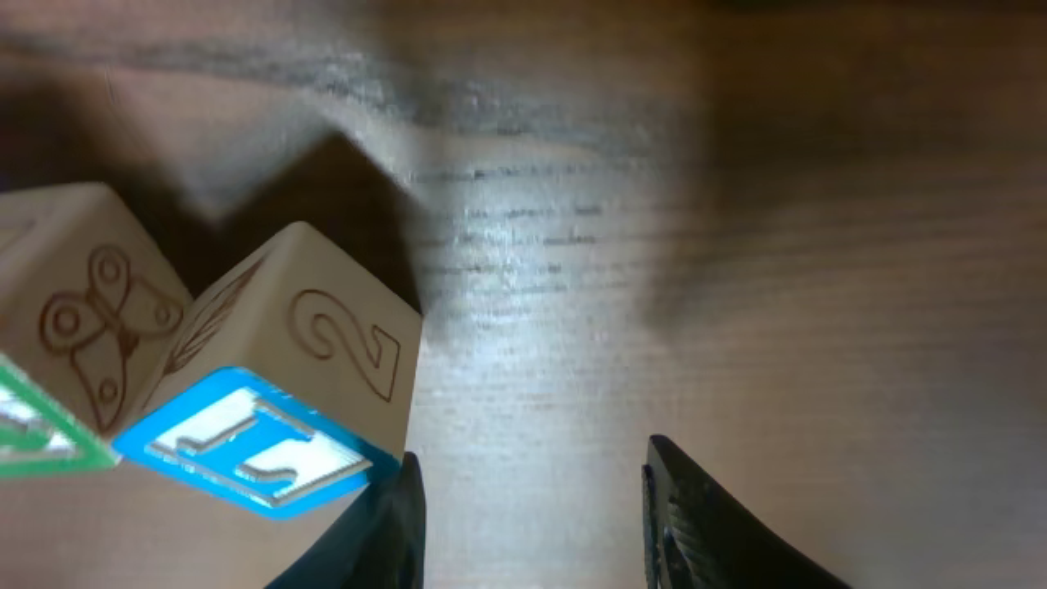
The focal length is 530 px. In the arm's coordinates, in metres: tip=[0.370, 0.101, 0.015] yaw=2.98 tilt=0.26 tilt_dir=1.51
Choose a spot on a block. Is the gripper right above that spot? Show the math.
Block: pixel (270, 426)
Where the gripper would land: (515, 384)
Gap right in the picture: about -0.034 m
Gap up in the picture: about 0.027 m (measured parallel to the ground, though from here the point appears below the landing spot)
Picture right, in the arm's axes = (cos(yaw), sin(yaw)) = (cos(2.98), sin(2.98)) = (-0.987, 0.161)
Picture up, in the arm's axes = (-sin(yaw), cos(yaw)) = (-0.161, -0.987)
Move = gap right * picture right + gap up * picture up = -0.034 * (-0.987, 0.161) + 0.027 * (-0.161, -0.987) = (0.029, -0.032) m
Goal = tip + move = (0.370, 0.101) + (0.029, -0.032) = (0.399, 0.069) m
Distance to move = sqrt(0.029^2 + (-0.032)^2) = 0.043 m
Lined up (within 0.02 m)? 0.043 >= 0.02, so no
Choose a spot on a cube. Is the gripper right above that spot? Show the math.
Cube: pixel (95, 300)
Where the gripper would land: (515, 384)
Gap right in the picture: about -0.059 m
Gap up in the picture: about 0.039 m
Picture right, in the arm's axes = (cos(yaw), sin(yaw)) = (cos(2.98), sin(2.98)) = (-0.987, 0.161)
Picture up, in the arm's axes = (-sin(yaw), cos(yaw)) = (-0.161, -0.987)
Move = gap right * picture right + gap up * picture up = -0.059 * (-0.987, 0.161) + 0.039 * (-0.161, -0.987) = (0.052, -0.048) m
Goal = tip + move = (0.370, 0.101) + (0.052, -0.048) = (0.422, 0.053) m
Distance to move = sqrt(0.052^2 + (-0.048)^2) = 0.071 m
Lined up (within 0.02 m)? 0.071 >= 0.02, so no
